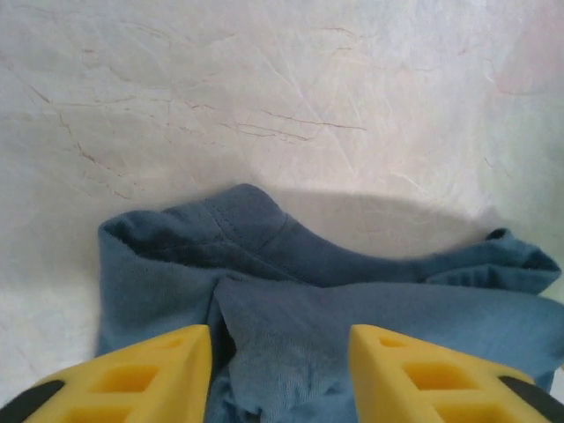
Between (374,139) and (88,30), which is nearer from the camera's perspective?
(88,30)

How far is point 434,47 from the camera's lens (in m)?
0.157

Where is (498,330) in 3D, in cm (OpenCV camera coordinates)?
(9.5, 5.1, 14.7)

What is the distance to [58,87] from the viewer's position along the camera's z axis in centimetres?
9.5

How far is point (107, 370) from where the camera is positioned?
2.62 inches

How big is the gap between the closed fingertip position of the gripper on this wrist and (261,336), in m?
0.005

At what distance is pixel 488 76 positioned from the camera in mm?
178

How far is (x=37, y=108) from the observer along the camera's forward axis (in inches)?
3.70

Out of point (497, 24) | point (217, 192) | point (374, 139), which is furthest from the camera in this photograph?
point (497, 24)

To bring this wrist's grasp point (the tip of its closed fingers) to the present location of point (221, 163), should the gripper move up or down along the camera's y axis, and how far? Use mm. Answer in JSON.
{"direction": "up", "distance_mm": 52}

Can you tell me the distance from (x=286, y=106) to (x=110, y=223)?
2.87 inches

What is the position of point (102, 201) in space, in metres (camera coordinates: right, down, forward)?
(-0.053, -0.003, 0.105)

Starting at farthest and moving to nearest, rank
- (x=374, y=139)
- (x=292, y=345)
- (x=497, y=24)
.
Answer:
(x=497, y=24)
(x=374, y=139)
(x=292, y=345)

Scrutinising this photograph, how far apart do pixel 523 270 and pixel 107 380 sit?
209 mm

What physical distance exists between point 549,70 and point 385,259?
157 mm

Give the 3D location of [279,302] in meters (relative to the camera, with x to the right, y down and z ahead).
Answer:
(0.001, 0.027, 0.103)

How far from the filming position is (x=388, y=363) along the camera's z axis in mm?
69

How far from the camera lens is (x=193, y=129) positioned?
0.114 m

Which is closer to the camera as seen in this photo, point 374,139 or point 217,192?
point 217,192

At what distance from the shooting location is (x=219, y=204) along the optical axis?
113 mm

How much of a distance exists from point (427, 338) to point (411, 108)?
9.9 centimetres

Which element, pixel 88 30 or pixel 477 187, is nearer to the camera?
pixel 88 30

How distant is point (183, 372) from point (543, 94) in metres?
0.244

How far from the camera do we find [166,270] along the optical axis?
97 millimetres

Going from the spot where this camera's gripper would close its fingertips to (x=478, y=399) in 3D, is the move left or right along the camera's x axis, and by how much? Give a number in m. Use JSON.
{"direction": "right", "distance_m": 0.033}

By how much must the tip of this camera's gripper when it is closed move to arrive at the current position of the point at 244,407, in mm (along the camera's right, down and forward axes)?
(-10, 18, 0)

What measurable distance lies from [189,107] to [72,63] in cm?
3.4
